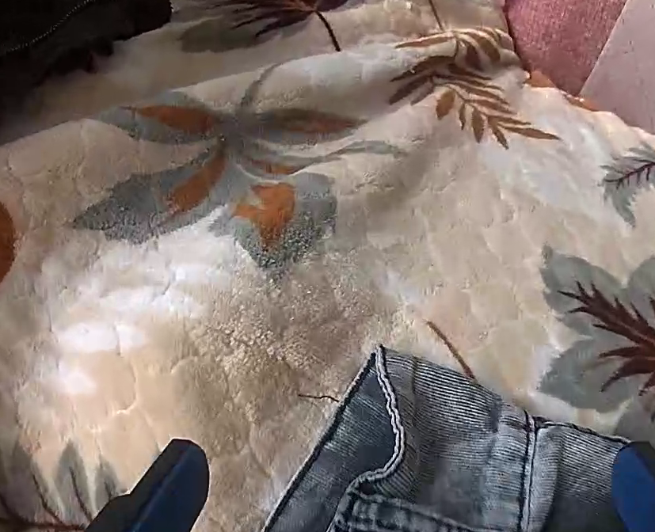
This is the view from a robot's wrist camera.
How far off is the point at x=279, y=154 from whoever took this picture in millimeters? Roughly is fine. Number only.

243

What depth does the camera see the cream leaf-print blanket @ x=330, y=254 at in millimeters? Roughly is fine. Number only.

209

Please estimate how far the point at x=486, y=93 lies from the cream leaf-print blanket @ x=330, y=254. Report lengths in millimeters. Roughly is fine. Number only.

199

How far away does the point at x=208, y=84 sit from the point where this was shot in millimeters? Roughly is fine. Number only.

233

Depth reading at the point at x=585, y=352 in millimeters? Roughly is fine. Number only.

215

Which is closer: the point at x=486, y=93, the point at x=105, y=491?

point at x=105, y=491

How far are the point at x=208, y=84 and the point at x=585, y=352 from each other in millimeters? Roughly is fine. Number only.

234

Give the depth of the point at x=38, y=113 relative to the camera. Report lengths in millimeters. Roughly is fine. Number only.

234

